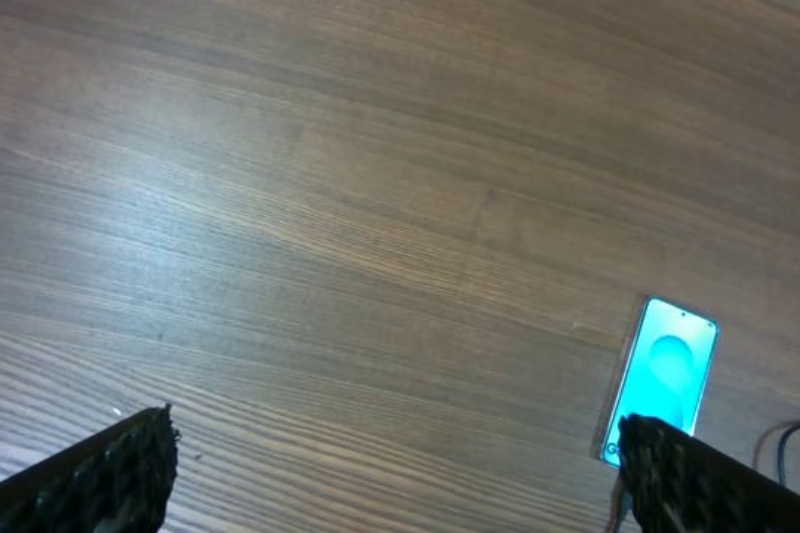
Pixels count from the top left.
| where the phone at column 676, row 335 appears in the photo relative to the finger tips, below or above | Above |
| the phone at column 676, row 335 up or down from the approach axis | Down |
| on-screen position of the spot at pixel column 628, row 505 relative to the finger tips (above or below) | Below |
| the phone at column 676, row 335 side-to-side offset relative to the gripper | Right by 23 cm |
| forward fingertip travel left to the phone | 27 cm |
